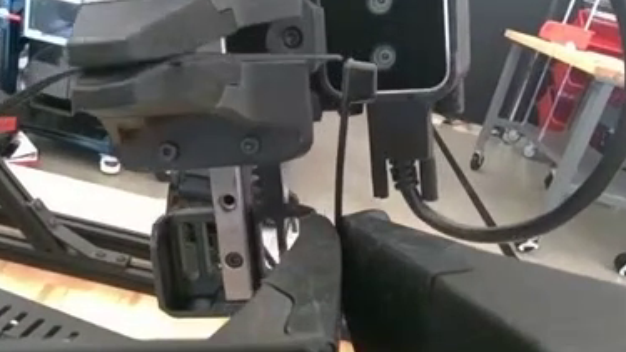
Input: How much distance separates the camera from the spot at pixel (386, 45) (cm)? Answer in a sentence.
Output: Relative to the camera, the spot at pixel (386, 45) sits at a depth of 18.2 centimetres.
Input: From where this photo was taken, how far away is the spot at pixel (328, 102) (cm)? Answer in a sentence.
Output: Looking through the camera, the spot at pixel (328, 102) is about 17.3 centimetres away.
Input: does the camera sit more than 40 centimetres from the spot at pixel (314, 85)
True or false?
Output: False
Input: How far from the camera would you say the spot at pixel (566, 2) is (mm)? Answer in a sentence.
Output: The range from the camera to the spot at pixel (566, 2) is 4025 millimetres.
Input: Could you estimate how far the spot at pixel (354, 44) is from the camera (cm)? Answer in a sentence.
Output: The estimated depth of the spot at pixel (354, 44) from the camera is 18.3 centimetres.
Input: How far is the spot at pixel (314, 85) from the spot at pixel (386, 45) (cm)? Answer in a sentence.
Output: In the real scene, the spot at pixel (314, 85) and the spot at pixel (386, 45) are separated by 3.2 centimetres, point to point.
